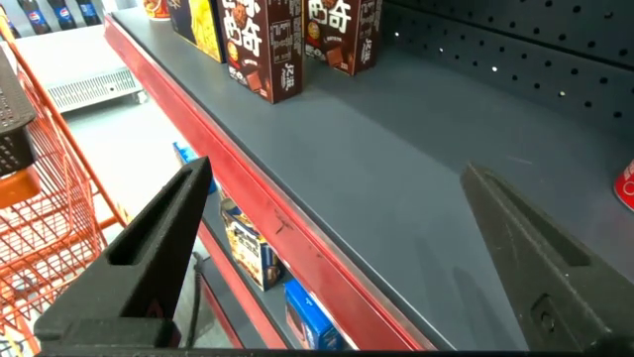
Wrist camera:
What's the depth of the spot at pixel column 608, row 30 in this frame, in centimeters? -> Roughly 27.8 centimeters from the viewpoint.
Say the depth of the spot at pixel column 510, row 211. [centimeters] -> Depth: 9.3 centimeters.
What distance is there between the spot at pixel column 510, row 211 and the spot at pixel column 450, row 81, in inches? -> Roughly 12.6 inches in a straight line.
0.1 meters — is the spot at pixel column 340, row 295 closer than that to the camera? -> No.
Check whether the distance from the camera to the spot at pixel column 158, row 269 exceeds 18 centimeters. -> No.
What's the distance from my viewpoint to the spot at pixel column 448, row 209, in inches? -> Maybe 9.5 inches.
